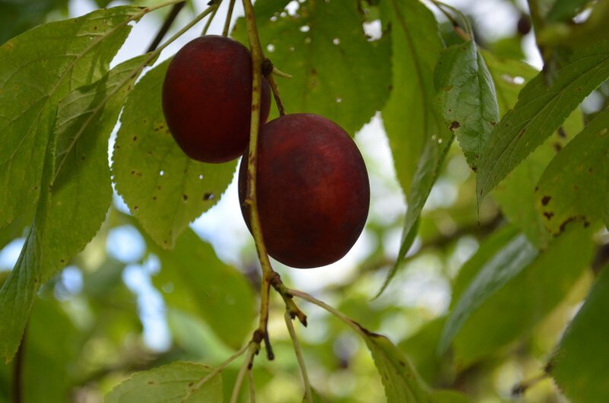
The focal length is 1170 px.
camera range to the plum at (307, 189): 28.5 cm
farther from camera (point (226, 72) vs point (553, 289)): point (553, 289)
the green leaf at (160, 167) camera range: 34.9 cm
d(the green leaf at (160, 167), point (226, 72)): 5.4 cm
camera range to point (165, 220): 35.7 cm
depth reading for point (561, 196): 36.9 cm
